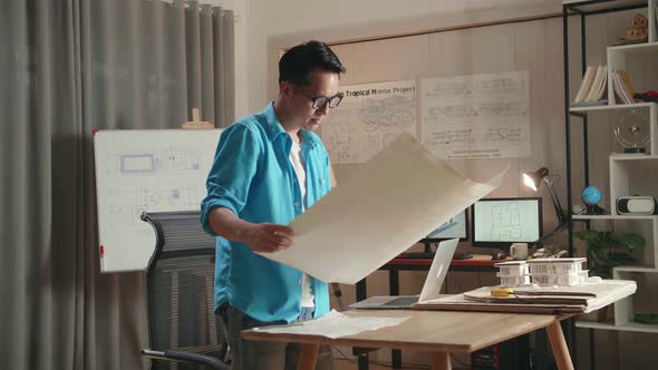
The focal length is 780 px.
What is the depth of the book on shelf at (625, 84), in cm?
408.2
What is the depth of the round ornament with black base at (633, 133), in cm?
433.6
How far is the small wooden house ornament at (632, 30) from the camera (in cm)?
412.9
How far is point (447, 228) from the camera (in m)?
4.68
